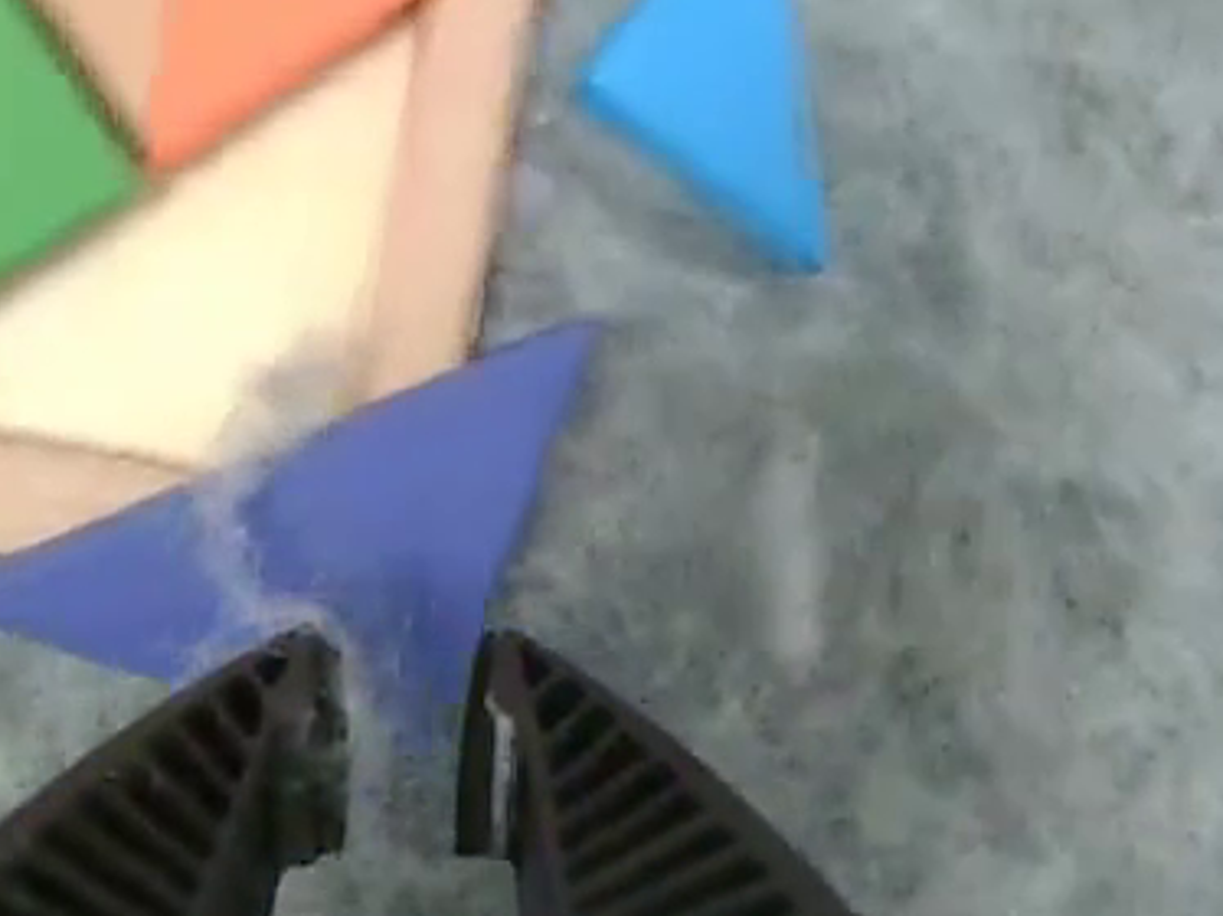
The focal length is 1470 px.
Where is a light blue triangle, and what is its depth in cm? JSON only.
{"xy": [727, 70], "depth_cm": 15.8}
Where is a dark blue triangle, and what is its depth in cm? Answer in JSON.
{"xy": [331, 525], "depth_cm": 14.3}
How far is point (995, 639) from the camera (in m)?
0.178
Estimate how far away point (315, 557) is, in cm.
14.2
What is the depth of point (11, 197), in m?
0.138
